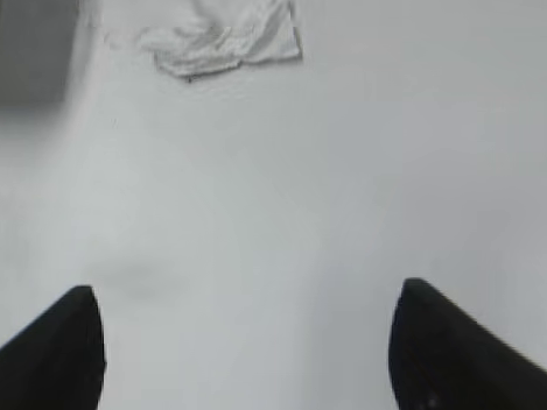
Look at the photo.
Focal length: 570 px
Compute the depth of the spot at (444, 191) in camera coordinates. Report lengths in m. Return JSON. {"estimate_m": 0.387}
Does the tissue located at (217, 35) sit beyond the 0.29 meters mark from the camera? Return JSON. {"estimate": true}
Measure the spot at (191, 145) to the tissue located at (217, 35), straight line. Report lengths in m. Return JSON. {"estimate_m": 0.073}
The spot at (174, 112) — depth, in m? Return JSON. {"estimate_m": 0.382}
